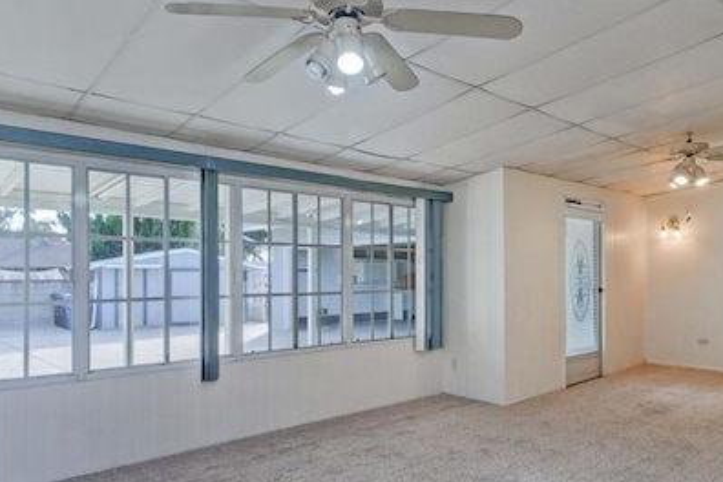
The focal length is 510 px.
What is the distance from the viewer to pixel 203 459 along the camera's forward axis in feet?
12.2

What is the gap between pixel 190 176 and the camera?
13.8 feet

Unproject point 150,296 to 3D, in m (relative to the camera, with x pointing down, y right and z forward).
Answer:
(0.44, -1.63, 3.95)

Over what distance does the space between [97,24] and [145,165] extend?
167cm

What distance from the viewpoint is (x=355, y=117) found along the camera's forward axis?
146 inches

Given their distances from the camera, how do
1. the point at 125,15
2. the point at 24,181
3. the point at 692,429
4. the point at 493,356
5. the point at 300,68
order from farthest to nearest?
1. the point at 493,356
2. the point at 692,429
3. the point at 24,181
4. the point at 300,68
5. the point at 125,15

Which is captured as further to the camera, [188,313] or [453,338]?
[453,338]

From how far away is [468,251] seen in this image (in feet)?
18.6

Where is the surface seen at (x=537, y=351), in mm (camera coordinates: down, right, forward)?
(1233, 1940, 5571)

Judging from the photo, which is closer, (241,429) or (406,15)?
(406,15)

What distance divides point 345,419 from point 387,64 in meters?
3.54

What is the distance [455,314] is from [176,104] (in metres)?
3.69

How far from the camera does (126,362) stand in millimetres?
3780

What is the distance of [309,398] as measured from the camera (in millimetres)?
4691

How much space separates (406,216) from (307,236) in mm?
1361

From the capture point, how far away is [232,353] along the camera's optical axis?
428 cm

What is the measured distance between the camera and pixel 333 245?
16.8 feet

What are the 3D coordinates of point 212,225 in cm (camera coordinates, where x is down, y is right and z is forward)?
(-11, -119, 413)

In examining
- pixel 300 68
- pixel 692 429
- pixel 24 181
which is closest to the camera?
pixel 300 68

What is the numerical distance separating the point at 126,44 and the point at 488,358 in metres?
4.30

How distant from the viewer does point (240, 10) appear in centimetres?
184

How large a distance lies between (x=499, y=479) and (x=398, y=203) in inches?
125

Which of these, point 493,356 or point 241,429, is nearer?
point 241,429
